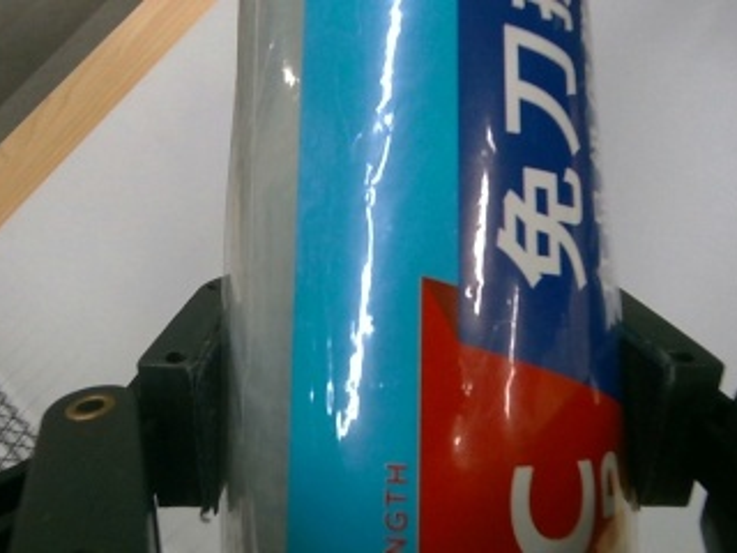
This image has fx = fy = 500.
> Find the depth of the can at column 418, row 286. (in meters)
approx. 0.06 m
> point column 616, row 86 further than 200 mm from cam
yes
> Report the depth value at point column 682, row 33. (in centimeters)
approx. 29 cm
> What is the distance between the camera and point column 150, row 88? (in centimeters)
approx. 36 cm
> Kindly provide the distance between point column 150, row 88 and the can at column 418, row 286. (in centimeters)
approx. 37 cm
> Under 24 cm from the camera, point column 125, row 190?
no
